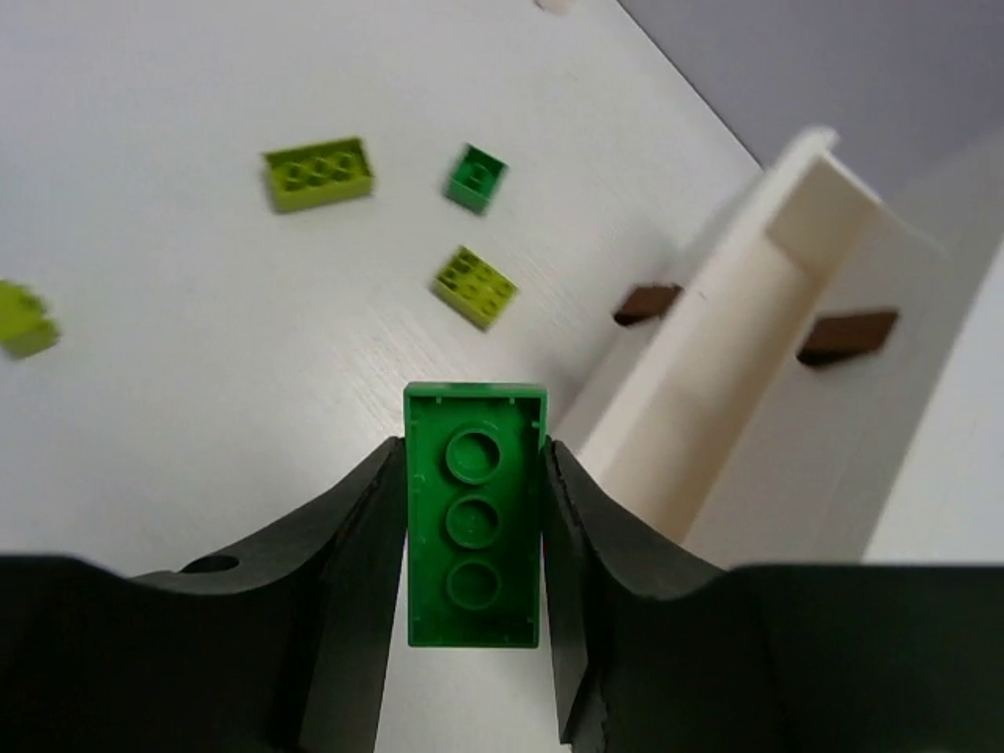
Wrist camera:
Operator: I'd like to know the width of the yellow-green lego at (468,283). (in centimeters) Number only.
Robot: 5
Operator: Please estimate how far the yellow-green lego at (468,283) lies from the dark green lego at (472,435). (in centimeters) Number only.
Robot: 27
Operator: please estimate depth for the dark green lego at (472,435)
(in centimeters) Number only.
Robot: 14
